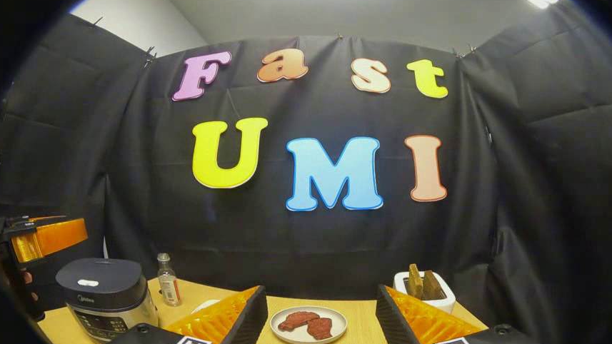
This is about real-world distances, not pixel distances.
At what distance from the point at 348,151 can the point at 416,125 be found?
0.32m

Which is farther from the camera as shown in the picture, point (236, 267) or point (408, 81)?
point (408, 81)

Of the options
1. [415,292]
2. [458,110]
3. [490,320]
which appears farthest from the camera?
[458,110]

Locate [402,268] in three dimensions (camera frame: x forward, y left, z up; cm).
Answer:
(70.8, -34.8, -39.5)

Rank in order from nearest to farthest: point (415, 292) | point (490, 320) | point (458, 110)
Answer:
point (415, 292)
point (490, 320)
point (458, 110)

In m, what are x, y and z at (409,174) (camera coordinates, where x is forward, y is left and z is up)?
(0.784, -0.381, -0.004)

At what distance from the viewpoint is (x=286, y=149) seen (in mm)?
823

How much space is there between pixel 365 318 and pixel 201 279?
0.63 metres

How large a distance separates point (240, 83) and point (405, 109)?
0.70 m

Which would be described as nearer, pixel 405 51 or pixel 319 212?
pixel 319 212

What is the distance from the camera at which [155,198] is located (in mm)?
781

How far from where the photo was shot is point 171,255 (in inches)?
29.70

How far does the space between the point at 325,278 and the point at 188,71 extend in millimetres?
1185

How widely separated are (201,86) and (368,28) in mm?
1085

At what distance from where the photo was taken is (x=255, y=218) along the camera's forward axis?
2.539ft

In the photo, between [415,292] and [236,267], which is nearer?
[415,292]

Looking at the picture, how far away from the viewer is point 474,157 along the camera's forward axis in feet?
2.48

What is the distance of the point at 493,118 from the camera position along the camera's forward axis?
0.72 meters

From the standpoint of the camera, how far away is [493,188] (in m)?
0.68

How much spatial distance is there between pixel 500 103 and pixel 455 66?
393 mm

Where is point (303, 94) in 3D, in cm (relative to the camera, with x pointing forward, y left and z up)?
(87.1, 1.3, 35.3)

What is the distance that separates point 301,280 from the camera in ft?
2.37

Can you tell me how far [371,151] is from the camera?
80.7cm
